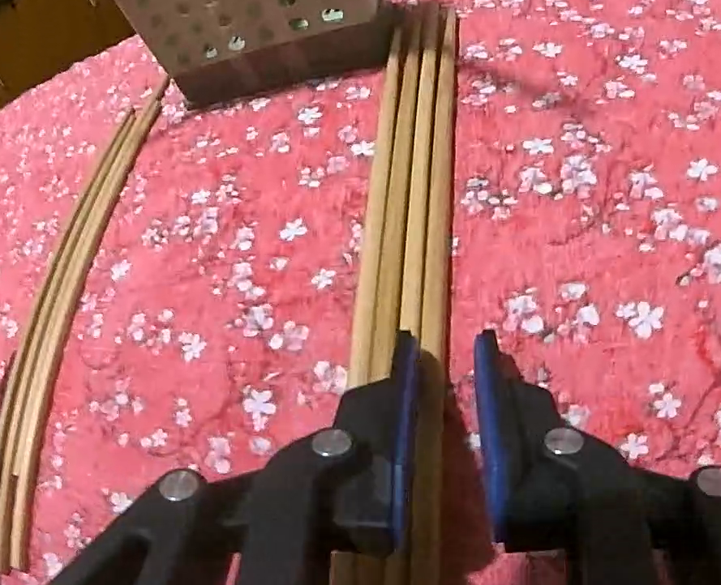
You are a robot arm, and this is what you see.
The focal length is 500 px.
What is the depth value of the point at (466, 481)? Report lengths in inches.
about 4.7 inches
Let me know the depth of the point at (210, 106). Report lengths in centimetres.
about 25.9 centimetres
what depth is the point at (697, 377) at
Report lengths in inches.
about 4.2 inches
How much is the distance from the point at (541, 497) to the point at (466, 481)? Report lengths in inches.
about 2.0 inches
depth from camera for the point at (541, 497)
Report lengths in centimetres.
about 7.1 centimetres
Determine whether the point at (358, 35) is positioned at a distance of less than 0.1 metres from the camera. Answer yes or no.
no
